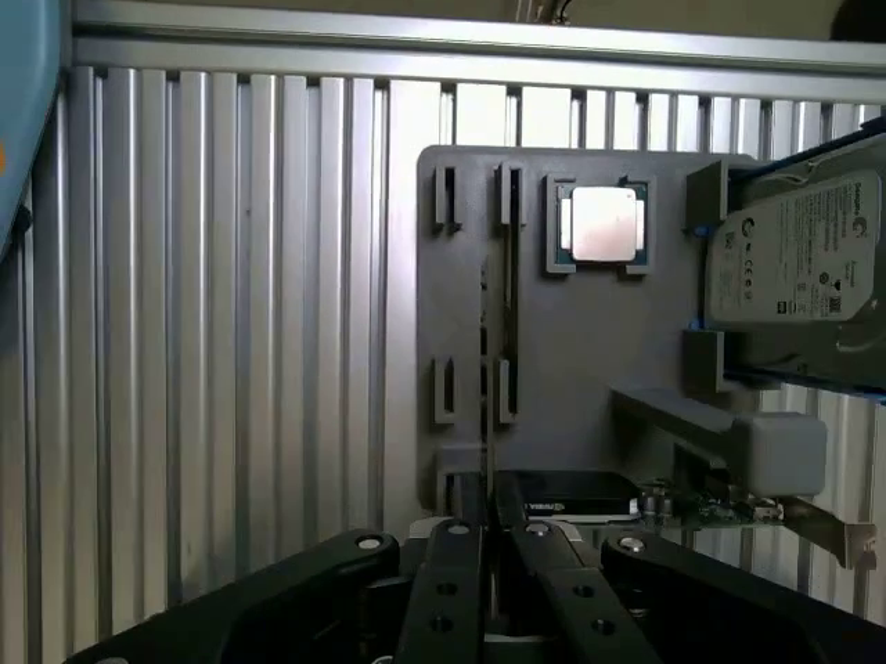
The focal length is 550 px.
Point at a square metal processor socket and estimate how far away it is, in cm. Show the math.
Position in the image: (604, 210)
Endpoints: (604, 187), (604, 262)
Size in pixels = 262 - 187 = 75 px
Actual size ≈ 4.2 cm
Distance from the camera = focal length * actual size / size in pixels = 550 * 4.2 / 75 = 30.8 cm
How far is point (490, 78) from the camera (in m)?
0.319
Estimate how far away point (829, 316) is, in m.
0.225
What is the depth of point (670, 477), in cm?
32.5
